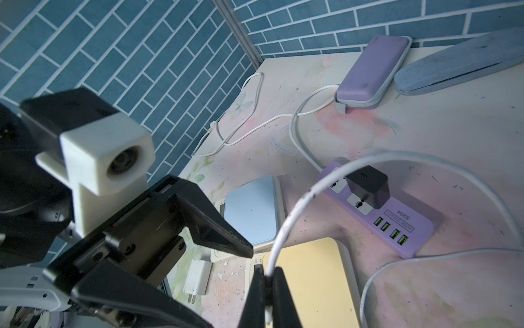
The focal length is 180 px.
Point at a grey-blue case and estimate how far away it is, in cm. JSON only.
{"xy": [470, 66], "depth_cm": 27.7}
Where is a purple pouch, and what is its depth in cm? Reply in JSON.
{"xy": [368, 79], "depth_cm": 34.6}
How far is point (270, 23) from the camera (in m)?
0.573
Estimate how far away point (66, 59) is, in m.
0.469
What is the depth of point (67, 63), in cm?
47.2
